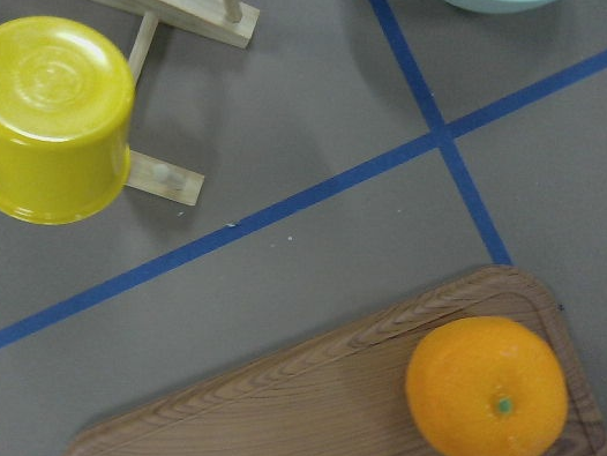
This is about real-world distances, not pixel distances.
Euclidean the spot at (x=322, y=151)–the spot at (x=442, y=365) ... 13.9 cm
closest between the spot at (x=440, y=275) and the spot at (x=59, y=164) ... The spot at (x=59, y=164)
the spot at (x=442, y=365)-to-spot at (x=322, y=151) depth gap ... 6.2 cm
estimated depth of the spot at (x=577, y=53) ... 33.1 cm
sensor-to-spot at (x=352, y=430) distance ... 30.2 cm
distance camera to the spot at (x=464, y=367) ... 25.7 cm
